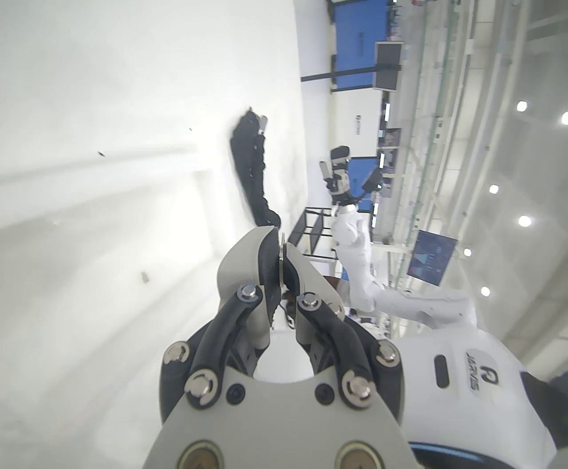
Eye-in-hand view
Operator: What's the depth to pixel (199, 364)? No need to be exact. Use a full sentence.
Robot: Pixel (199, 364) lies at roughly 66mm from the camera.
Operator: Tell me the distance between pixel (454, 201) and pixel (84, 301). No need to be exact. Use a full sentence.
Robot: The segment joining pixel (454, 201) and pixel (84, 301) has a length of 6134mm.
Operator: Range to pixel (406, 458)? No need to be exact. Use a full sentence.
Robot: Measured from the camera, pixel (406, 458) is 43mm away.
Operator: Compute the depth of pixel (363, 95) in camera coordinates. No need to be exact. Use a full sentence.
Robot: From where the picture was taken, pixel (363, 95) is about 3385mm away.
